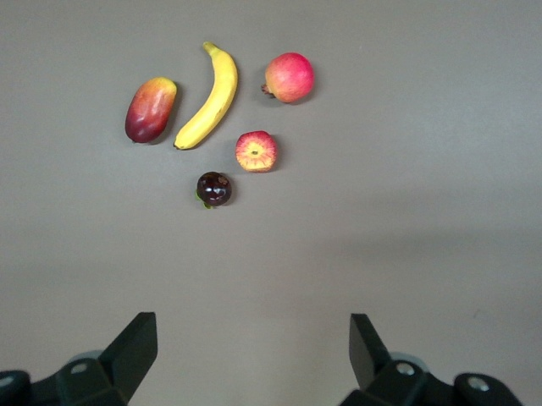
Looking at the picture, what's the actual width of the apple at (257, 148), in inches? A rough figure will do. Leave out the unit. 3
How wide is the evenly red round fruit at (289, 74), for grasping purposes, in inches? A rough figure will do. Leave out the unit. 3
